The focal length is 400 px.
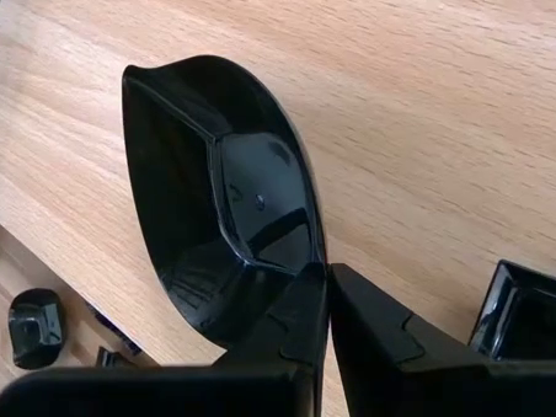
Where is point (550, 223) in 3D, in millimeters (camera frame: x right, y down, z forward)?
(80, 4, 113)

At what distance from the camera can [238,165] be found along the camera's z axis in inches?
4.96

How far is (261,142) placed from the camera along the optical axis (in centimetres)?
12.0

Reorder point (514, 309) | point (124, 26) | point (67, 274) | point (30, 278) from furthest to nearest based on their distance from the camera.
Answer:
1. point (30, 278)
2. point (67, 274)
3. point (124, 26)
4. point (514, 309)

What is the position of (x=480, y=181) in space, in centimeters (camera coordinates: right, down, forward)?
(6.3, -0.8, 12.2)

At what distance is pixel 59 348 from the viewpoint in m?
0.44

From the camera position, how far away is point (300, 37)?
0.15 metres

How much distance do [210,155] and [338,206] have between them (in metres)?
0.05

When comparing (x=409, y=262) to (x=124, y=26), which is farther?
(x=124, y=26)

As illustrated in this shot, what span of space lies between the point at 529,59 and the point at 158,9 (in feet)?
0.49

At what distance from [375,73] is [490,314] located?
86mm

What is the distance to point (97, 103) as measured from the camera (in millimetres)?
199

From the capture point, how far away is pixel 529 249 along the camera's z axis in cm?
11.6

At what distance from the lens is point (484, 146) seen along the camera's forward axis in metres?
0.12

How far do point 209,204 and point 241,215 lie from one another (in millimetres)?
13

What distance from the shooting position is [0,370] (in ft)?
1.68

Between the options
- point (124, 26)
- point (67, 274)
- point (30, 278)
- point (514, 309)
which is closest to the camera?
point (514, 309)

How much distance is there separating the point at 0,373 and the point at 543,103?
2.074 ft

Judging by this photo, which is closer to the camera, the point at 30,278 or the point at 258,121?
the point at 258,121

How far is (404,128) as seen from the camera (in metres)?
0.13

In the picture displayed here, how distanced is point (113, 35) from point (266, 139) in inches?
4.81

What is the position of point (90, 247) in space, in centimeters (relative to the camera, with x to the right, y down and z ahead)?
(-9.5, 2.0, 20.5)
